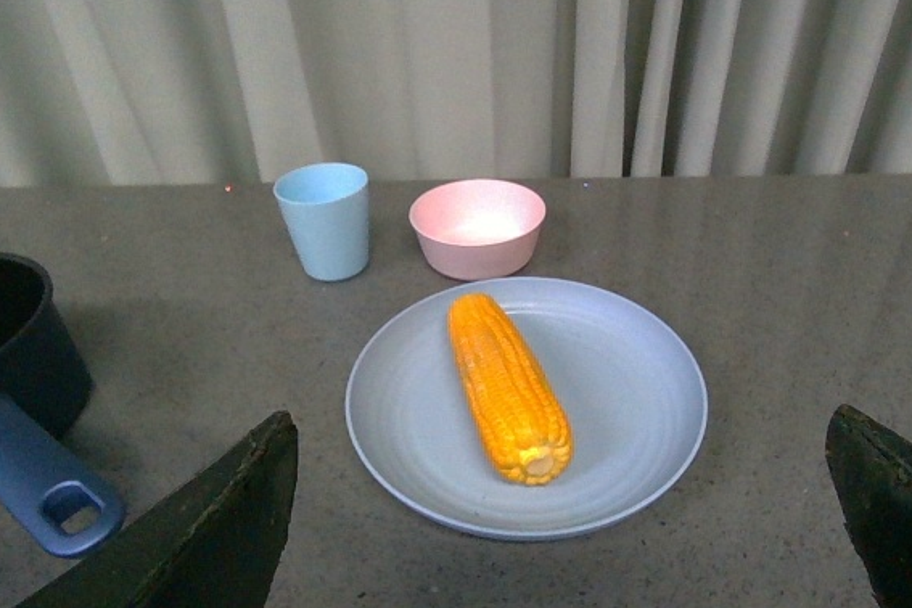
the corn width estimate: 0.048 metres.
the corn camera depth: 0.371 metres.
